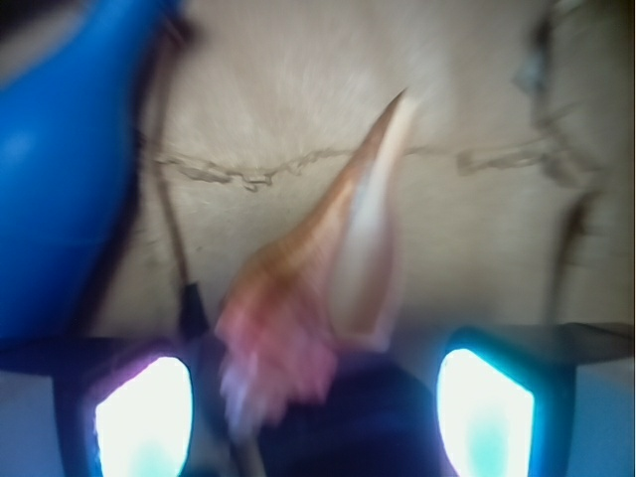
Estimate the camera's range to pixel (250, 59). 8.8 cm
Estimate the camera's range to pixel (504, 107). 9.3 cm
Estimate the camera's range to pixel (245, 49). 8.7 cm
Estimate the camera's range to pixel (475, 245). 9.1 cm
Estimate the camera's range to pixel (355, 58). 9.0 cm
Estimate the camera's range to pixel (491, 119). 9.3 cm
